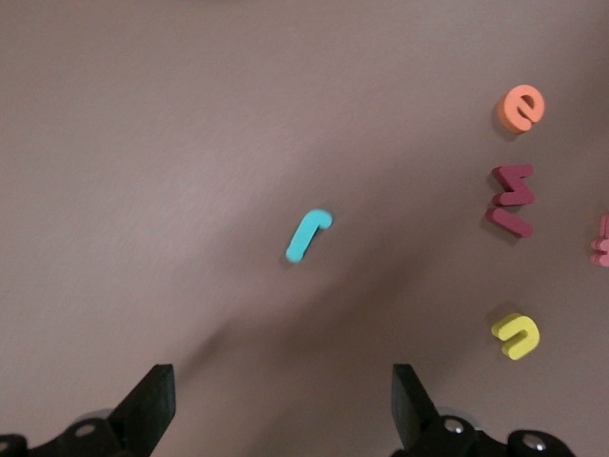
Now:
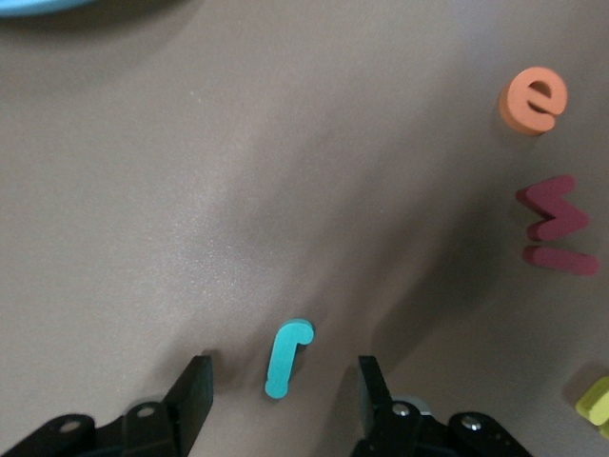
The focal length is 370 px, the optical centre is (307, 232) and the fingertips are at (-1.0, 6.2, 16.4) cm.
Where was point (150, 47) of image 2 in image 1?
out of view
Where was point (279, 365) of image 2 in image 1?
[300, 238]
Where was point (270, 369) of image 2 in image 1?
[293, 240]
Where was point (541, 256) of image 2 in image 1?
[498, 215]
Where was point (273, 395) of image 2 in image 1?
[292, 257]
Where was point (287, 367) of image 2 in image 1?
[306, 241]
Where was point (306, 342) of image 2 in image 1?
[325, 226]
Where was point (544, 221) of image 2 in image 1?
[506, 192]
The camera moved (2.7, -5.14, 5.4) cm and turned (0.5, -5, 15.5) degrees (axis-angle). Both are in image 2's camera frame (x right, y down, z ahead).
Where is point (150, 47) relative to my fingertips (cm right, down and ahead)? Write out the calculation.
Same point in image 1: out of view, so can't triangulate
Depth ≈ 15.4 cm
Right of the camera = (x − centre x) × depth / focal length = (150 − 307) × 15.4 / 370 = -6.5 cm
Down from the camera = (y − centre y) × depth / focal length = (47 − 232) × 15.4 / 370 = -7.7 cm
From the fingertips = (right, down, depth) − fingertips = (-6.5, -7.7, 15.4) − (-1.0, 6.2, 16.4) = (-5.5, -13.9, -1.0) cm
If I closed now, would that point be between the fingertips? no
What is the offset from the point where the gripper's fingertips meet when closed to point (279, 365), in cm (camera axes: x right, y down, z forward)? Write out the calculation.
Same point in image 1: (300, 238)
Lens distortion: small
Corrected for the turn = (300, 238) rotated by (-0.5, 5, -15.5) degrees = (334, 239)
Shift in y = 239 − 365 = -126 px
Pixels from centre = 239 − 232 = 7 px
Depth = (focal length × move down − pixels from centre × move ahead) / shift = (370 × (-5.14) − 7 × 5.4) / (-126) = (-1901.8 − 37.8) / (-126) = -1939.6 / (-126) = 15.4 cm
Right of the camera = (x − centre x) × depth / focal length = (279 − 307) × 15.4 / 370 = -1.2 cm
Down from the camera = (y − centre y) × depth / focal length = (365 − 232) × 15.4 / 370 = 5.5 cm
From the fingertips = (right, down, depth) − fingertips = (-1.2, 5.5, 15.4) − (-1.0, 6.2, 16.4) = (-0.2, -0.7, -1.0) cm
If I closed now, would that point be between the fingertips? yes
